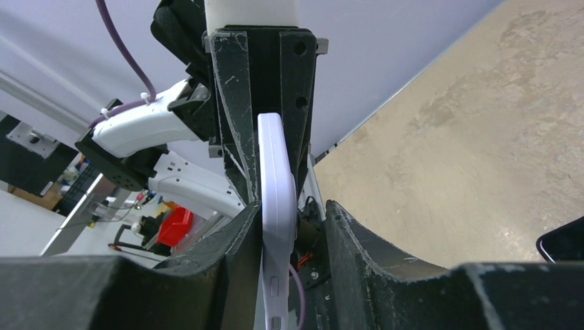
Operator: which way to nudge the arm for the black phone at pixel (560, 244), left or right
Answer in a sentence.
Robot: Relative to the gripper, the black phone at pixel (560, 244) is on the right.
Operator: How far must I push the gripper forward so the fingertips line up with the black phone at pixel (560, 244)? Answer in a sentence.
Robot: In the pointing direction, the distance still to close between the jaws and the black phone at pixel (560, 244) is 7.4 cm.
